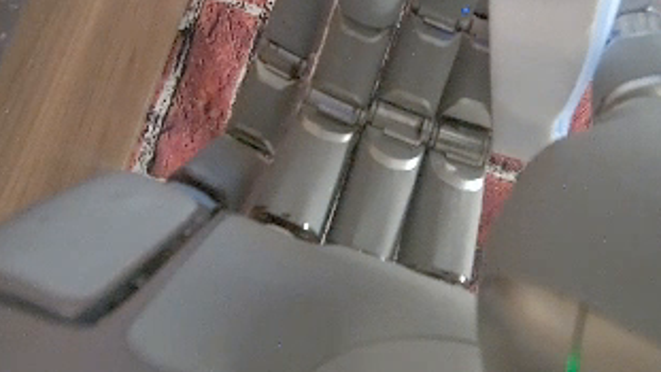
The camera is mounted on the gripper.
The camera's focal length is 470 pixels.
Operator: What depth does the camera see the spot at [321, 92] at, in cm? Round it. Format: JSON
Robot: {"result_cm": 11}
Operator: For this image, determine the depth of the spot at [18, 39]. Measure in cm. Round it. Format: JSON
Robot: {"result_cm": 27}
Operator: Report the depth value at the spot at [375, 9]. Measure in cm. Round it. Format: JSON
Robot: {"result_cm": 11}
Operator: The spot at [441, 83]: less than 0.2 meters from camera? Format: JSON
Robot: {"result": true}
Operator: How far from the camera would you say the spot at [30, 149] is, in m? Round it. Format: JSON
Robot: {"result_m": 0.32}
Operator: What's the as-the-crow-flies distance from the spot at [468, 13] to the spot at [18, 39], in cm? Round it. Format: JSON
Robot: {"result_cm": 25}
